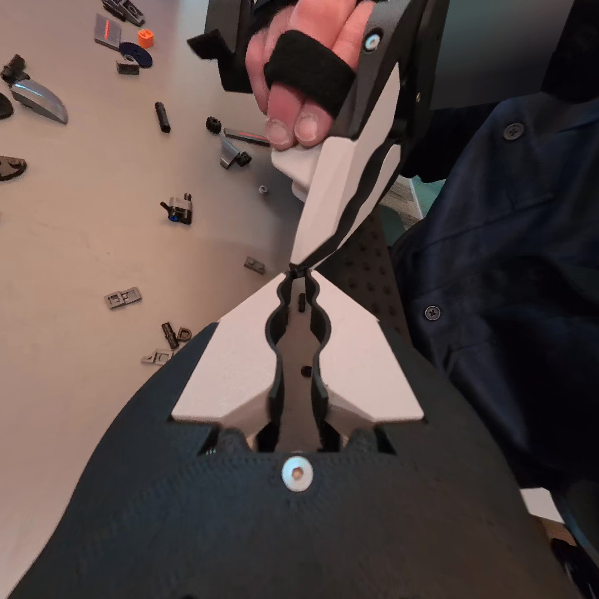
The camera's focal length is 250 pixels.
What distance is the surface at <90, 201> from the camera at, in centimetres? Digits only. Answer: 16.0
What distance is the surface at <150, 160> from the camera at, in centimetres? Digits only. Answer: 19.1
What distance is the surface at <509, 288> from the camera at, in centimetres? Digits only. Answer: 22.3
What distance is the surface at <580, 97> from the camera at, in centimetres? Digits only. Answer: 12.2
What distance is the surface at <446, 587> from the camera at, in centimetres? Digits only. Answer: 3.7
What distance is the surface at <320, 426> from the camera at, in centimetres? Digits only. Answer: 17.9
